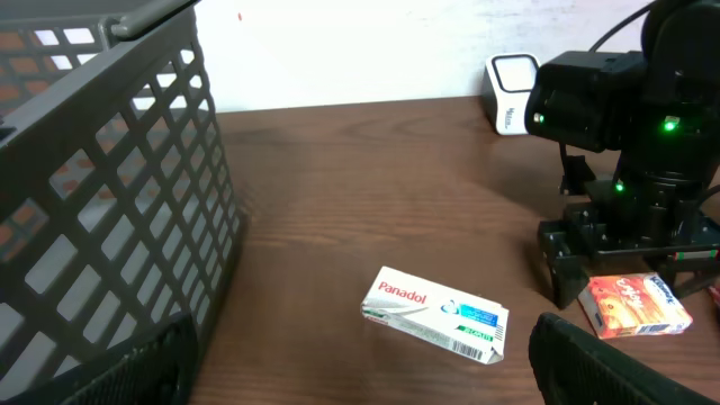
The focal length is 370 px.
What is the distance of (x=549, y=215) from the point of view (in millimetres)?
446

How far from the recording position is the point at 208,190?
0.32m

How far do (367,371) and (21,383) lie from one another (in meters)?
0.24

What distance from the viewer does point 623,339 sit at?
13.03 inches

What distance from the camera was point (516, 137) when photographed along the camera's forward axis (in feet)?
1.86

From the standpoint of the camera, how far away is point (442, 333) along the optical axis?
32.2cm

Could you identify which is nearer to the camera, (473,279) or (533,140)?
(473,279)

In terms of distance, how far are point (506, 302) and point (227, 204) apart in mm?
298

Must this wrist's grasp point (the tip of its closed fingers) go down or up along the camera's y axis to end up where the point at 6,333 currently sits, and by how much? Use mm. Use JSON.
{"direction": "down", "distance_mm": 19}

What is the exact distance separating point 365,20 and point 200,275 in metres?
0.47

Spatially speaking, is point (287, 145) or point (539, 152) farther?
point (287, 145)

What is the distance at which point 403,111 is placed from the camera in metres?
0.64

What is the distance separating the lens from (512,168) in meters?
0.51

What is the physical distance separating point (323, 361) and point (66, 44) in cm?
37.5

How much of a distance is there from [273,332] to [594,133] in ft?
1.07

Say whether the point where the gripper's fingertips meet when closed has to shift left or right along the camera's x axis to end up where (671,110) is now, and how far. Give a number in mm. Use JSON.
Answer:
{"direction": "right", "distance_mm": 195}

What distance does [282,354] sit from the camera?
33.9 centimetres

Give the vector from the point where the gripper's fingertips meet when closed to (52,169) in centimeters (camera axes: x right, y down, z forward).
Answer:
(-12.8, -4.8, 5.4)

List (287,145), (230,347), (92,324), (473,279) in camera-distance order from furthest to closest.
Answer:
(287,145)
(473,279)
(230,347)
(92,324)

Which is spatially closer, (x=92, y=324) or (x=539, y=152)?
(x=92, y=324)

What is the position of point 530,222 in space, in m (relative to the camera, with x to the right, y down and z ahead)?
(0.202, 0.023, 0.440)

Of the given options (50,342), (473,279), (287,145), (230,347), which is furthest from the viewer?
(287,145)

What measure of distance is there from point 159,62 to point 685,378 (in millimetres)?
468

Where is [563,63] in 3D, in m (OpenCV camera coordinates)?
(0.151, -0.105, 0.274)

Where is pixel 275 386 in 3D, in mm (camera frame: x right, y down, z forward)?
(-77, 161, 319)

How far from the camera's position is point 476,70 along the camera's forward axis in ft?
2.09

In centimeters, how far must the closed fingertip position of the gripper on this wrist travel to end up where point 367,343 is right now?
26.6
